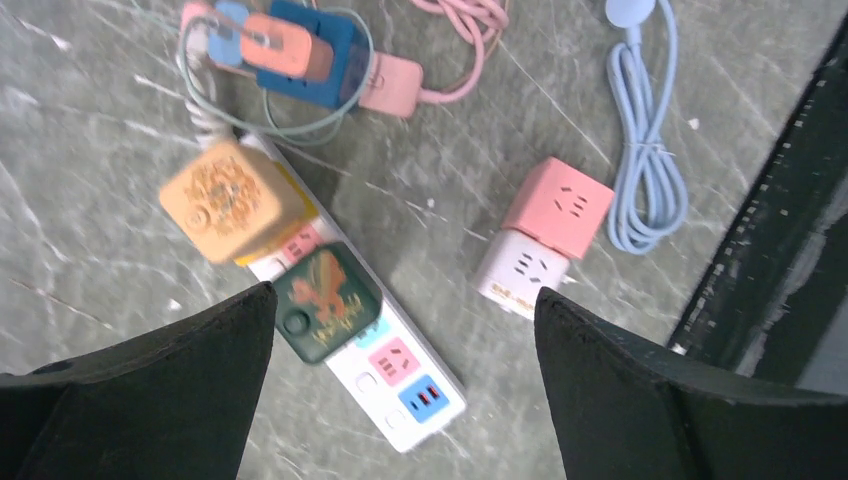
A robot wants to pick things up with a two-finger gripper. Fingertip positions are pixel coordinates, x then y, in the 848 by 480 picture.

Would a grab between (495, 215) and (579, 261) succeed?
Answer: Yes

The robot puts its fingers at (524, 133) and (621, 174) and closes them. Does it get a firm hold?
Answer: No

